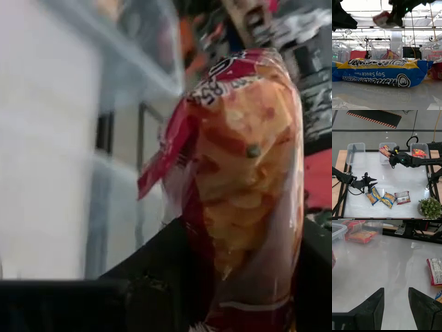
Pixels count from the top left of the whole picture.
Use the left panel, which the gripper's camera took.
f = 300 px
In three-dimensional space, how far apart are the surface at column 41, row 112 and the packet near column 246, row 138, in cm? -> Roughly 38.9 cm
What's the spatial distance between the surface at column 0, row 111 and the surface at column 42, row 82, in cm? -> Roughly 8.3 cm
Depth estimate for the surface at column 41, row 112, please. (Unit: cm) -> Roughly 40.6 cm
